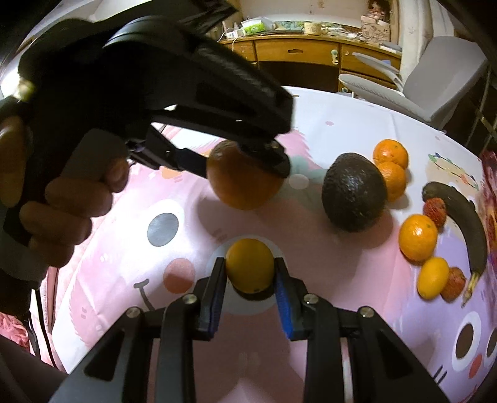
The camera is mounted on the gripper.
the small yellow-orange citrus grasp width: 29 millimetres
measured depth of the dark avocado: 115 millimetres
